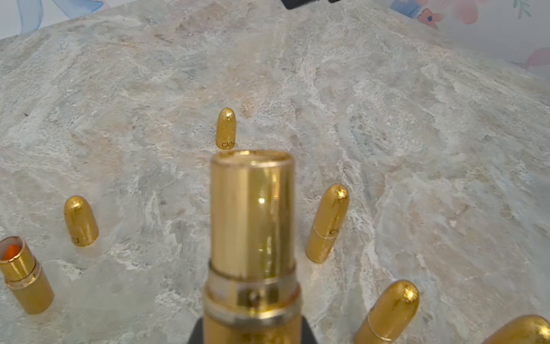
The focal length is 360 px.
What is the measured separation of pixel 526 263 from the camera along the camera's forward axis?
1.076 feet

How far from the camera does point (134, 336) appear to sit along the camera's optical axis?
244 millimetres

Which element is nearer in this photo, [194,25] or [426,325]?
[426,325]

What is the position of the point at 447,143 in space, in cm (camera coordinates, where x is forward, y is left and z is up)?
(41.0, -18.6, 3.2)

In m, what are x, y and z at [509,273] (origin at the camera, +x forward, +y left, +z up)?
(0.320, -0.187, -0.074)

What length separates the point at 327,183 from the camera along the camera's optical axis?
350mm

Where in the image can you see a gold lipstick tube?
[251, 226]

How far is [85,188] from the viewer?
1.006 feet

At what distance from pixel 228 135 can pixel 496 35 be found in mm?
488

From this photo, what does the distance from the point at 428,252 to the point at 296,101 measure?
198mm

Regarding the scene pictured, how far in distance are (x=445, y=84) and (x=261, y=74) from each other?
24.3cm

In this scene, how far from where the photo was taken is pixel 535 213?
364 millimetres

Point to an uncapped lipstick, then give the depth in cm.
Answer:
(24, 276), 21.3 cm

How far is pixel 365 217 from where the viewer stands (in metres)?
0.332

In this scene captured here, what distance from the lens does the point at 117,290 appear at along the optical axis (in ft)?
0.854

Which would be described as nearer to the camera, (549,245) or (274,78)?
(549,245)

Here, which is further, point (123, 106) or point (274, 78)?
point (274, 78)

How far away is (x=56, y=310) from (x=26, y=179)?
11.9 centimetres

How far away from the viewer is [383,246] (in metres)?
0.317
